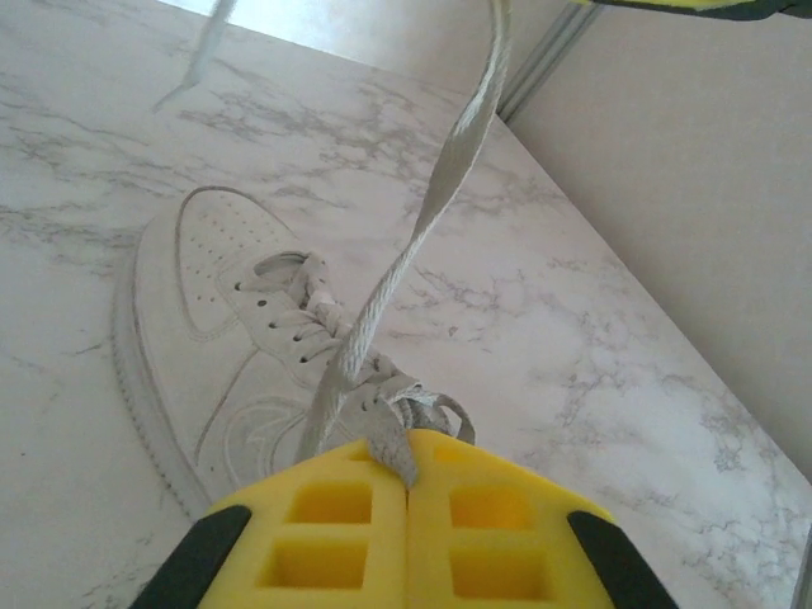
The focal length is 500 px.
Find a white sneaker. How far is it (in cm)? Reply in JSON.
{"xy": [230, 324], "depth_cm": 21.0}
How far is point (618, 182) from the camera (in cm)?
73.9
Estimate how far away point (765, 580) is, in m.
0.40
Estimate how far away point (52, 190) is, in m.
0.27
